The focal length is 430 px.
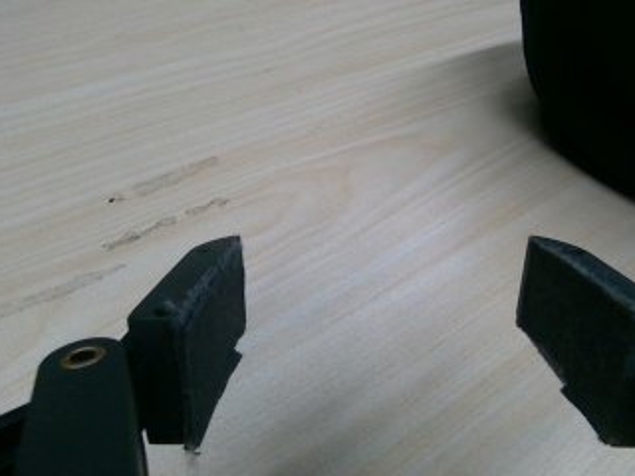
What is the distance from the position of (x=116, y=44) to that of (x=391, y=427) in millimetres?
268

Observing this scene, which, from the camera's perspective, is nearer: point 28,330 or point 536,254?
point 536,254

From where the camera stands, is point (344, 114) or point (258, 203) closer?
point (258, 203)

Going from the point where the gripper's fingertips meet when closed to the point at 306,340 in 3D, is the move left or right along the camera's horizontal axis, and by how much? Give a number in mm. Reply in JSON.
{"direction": "left", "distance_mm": 21}

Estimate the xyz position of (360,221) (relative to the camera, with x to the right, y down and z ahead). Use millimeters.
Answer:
(19, -7, 185)

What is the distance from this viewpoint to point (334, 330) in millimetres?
152

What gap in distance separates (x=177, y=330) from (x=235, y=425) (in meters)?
0.077

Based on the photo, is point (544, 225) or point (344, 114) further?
point (344, 114)

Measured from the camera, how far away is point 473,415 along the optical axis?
13.4 centimetres

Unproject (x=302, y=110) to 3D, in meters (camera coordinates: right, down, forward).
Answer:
(-0.008, -0.070, 0.235)

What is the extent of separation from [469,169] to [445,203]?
0.029m

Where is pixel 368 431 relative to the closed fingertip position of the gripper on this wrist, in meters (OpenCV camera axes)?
(-0.002, 0.053, 0.019)

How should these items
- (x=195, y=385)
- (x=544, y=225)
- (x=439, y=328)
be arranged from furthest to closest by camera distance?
(x=544, y=225), (x=439, y=328), (x=195, y=385)

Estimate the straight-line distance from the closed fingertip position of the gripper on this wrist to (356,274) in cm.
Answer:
5.6

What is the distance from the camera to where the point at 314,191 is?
196 mm

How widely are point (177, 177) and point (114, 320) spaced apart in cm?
7.3

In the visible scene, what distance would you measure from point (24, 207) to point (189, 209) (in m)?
0.067

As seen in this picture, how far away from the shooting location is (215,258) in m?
0.087

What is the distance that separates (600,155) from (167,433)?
22.8 centimetres

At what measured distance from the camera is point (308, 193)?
0.194 metres

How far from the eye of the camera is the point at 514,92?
254mm

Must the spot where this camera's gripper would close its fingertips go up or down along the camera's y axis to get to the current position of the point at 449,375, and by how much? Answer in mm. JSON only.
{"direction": "down", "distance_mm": 40}

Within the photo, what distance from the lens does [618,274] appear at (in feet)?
0.251

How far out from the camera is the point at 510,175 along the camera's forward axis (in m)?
0.206

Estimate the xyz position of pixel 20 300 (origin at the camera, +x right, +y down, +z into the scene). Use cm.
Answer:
(-10.4, 2.2, 15.7)

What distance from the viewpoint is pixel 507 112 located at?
0.241 meters

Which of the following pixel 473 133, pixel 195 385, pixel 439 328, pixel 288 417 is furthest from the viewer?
pixel 473 133
